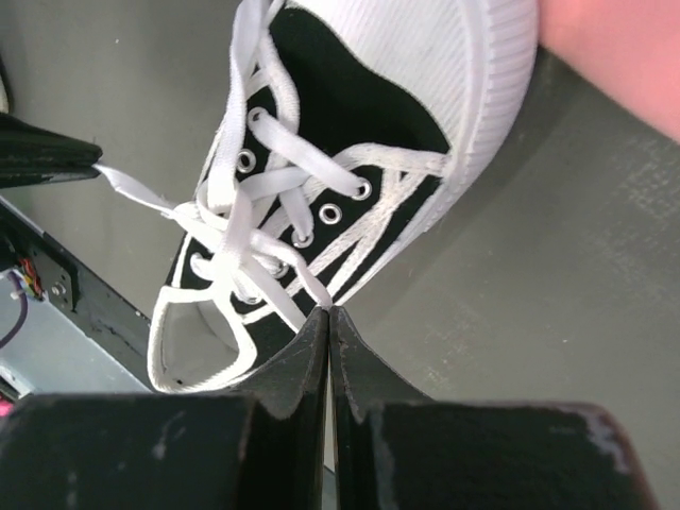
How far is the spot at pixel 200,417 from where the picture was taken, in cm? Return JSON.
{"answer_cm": 3}

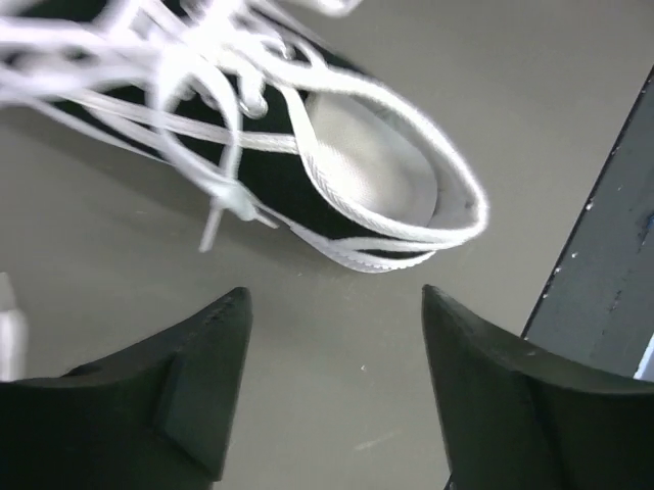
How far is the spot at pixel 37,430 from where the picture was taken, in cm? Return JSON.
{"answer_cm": 5}

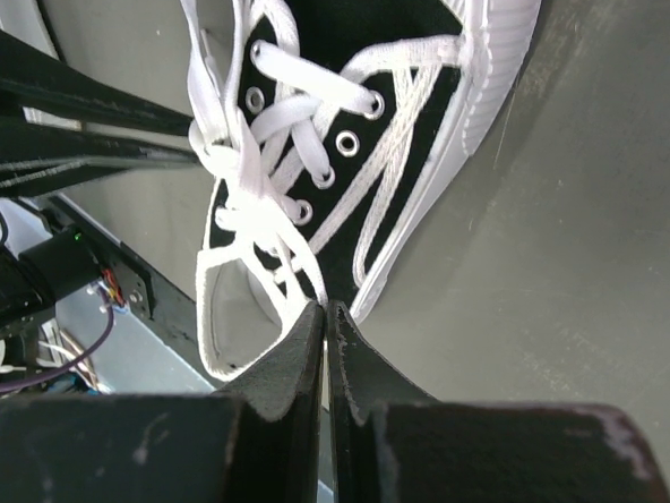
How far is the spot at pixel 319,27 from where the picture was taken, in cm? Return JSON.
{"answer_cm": 14}

